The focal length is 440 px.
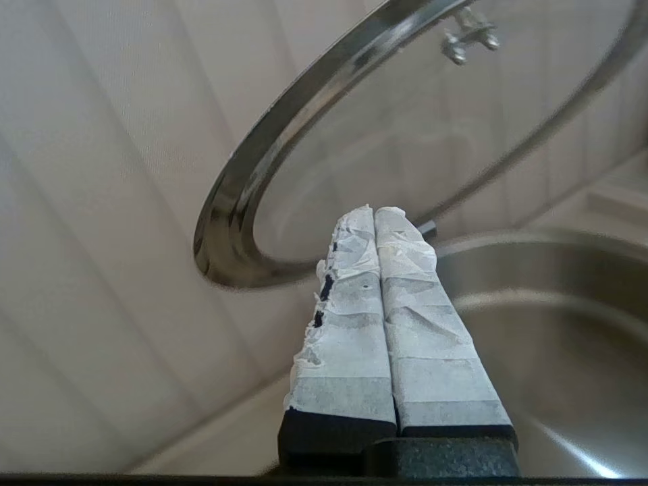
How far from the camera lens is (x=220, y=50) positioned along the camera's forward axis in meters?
0.347

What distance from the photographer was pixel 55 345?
37.6cm

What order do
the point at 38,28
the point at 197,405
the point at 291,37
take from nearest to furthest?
the point at 38,28
the point at 291,37
the point at 197,405

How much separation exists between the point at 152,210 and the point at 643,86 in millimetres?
615

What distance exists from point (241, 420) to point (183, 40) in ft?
1.260

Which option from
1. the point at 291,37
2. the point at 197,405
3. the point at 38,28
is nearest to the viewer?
the point at 38,28

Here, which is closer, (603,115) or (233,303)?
(233,303)

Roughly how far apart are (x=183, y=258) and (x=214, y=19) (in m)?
0.199

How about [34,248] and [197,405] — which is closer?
[34,248]

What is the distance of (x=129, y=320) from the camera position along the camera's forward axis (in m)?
0.399

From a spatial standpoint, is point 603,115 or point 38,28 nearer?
point 38,28

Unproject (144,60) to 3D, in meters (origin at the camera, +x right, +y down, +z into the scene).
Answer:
(-0.132, -0.134, 0.327)

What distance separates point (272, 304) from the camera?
46.2 cm

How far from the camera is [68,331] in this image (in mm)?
377

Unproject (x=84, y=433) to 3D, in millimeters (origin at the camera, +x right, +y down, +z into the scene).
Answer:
(-230, 183, 422)

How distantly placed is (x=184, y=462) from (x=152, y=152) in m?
0.334

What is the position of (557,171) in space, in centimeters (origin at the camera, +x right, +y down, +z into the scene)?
(30.1, -9.2, 55.6)

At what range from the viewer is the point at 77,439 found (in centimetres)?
42.1

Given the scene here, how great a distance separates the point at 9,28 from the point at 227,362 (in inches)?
13.13

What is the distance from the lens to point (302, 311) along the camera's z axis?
18.99 inches

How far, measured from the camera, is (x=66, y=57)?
12.07 inches

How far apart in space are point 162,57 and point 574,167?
508 mm

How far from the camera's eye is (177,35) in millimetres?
330
